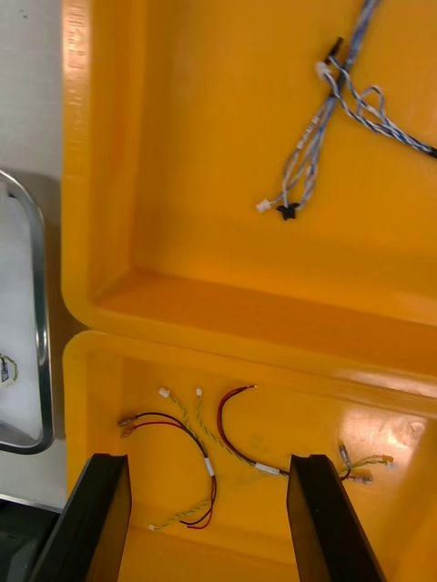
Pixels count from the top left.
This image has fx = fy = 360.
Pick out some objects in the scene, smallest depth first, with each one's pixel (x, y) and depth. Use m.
1. blue white cable harness: [305, 157]; 0.229 m
2. yellow plastic bin: [181, 116]; 0.231 m
3. silver metal tray: [40, 328]; 0.271 m
4. red black wire harness: [235, 392]; 0.302 m
5. red black wire harness: [203, 522]; 0.375 m

